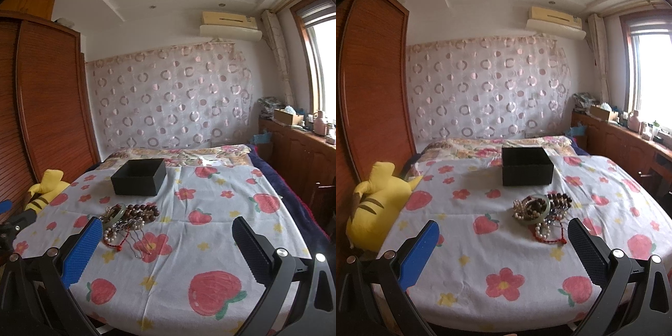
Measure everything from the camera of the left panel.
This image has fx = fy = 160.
- point column 198, row 155 distance from viewpoint (centimetres): 142
- farther from viewpoint point column 282, row 172 vs point column 99, row 98: point column 99, row 98
- depth of point column 84, row 84 (centimetres): 123
